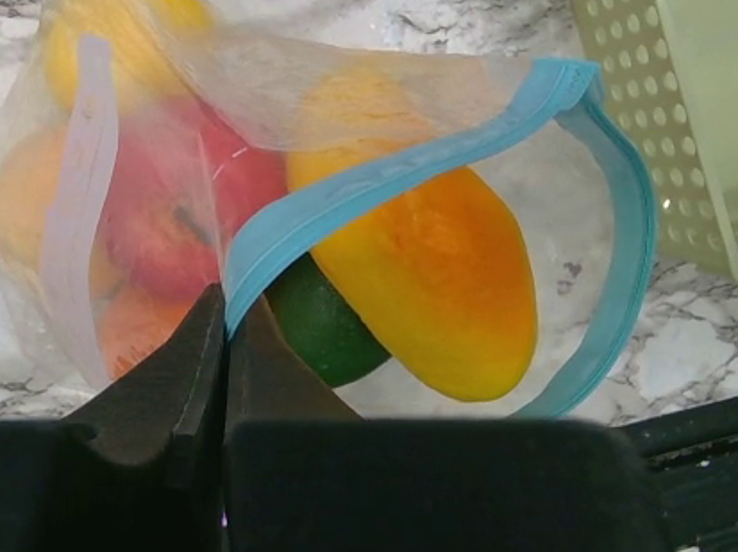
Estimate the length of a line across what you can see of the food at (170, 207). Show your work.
True size ≈ 6.0 cm
Edges: (129, 268), (226, 125)
Apparent size = √((226 − 129)² + (268 − 125)²) = 173 px
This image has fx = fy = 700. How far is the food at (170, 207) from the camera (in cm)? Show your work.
Distance from the camera = focal length × true size ÷ apparent size = 700 × 6.0 ÷ 173 = 24.3 cm
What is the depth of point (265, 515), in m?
0.031
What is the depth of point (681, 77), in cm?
29.2
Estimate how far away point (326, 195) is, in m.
0.127
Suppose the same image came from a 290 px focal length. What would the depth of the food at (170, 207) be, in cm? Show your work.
Distance from the camera = focal length × true size ÷ apparent size = 290 × 6.0 ÷ 173 = 10.1 cm
